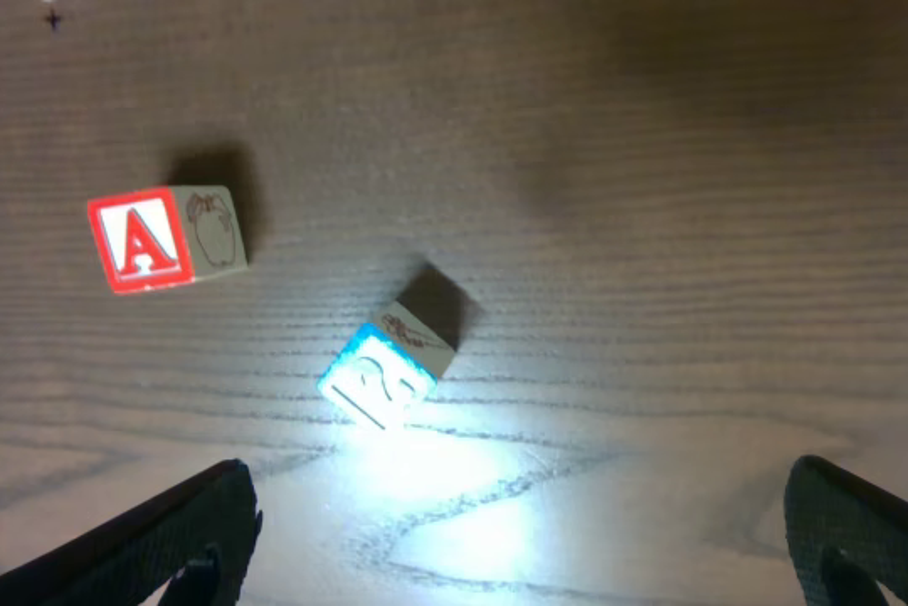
**Is the arm lined up on the block @ [165, 228], give or take 2in? Reply YES or NO.**
NO.

**Robot, how far forward along the gripper's axis is the block @ [165, 228] from your fingertips?**
3.4in.

